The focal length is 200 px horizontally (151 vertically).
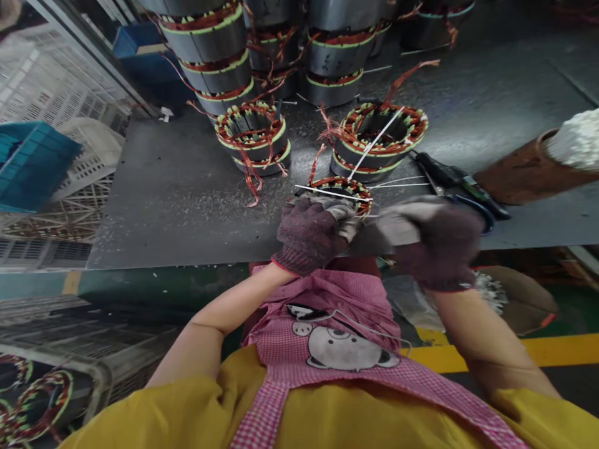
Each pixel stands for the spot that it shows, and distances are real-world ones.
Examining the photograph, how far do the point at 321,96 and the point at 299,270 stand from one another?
503mm

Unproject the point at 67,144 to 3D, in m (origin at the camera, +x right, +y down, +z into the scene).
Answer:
(-0.597, -0.275, 0.431)

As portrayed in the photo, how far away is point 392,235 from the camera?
0.216m

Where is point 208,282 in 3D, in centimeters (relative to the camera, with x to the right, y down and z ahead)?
(-50.0, 42.3, 102.3)

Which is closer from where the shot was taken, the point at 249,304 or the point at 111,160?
the point at 249,304

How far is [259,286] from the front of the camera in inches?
10.62

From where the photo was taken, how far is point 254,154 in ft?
1.141

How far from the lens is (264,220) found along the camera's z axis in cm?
36.4

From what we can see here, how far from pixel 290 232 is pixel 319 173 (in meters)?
0.272

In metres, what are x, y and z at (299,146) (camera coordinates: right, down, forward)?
(-0.003, -0.228, 0.430)

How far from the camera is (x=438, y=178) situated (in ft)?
1.243

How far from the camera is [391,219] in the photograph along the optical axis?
21.4cm

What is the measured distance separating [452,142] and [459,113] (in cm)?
9.8

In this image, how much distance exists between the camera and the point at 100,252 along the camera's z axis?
0.346m

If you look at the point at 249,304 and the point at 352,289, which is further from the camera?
the point at 352,289

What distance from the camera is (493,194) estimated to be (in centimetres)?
36.0

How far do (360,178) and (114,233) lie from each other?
1.680 ft

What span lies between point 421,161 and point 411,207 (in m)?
0.259

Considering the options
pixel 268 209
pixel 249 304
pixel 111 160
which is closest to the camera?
pixel 249 304

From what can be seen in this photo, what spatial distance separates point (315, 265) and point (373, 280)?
0.320 metres

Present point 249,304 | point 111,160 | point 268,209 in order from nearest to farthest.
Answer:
point 249,304
point 268,209
point 111,160

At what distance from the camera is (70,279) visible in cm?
116.0
